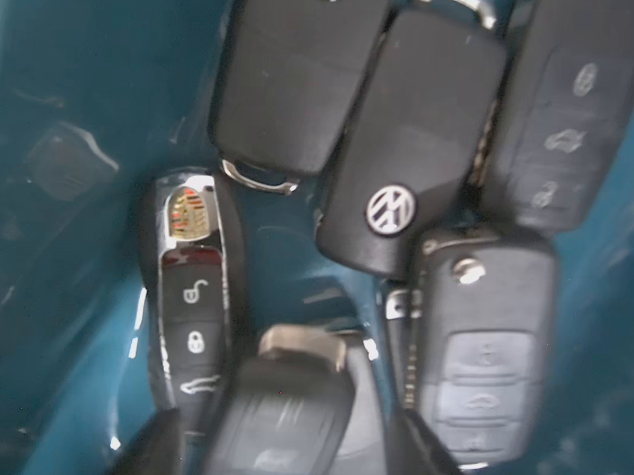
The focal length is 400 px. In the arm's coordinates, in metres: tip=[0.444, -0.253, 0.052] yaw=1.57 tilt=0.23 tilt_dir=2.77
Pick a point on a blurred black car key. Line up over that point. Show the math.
Blurred black car key: pixel (271, 441)
Where the gripper would land: (289, 422)
Offset right in the image ≈ -0.004 m
Offset up in the image ≈ -0.003 m
Image right, in the arm's axes = (cos(yaw), sin(yaw)) = (cos(1.57), sin(1.57)) = (0.001, 1.000)
Image up, in the arm's axes = (-sin(yaw), cos(yaw)) = (-1.000, 0.001)
Move = offset right * image right + offset up * image up = -0.004 * (0.001, 1.000) + (-0.003) * (-1.000, 0.001) = (0.003, -0.004) m
Goal = tip + move = (0.444, -0.253) + (0.003, -0.004) = (0.447, -0.257) m
Length of the move = sqrt(0.003^2 + (-0.004)^2) = 0.005 m
Lined up to begin with (within 0.02 m)? 0.005 < 0.02, so yes
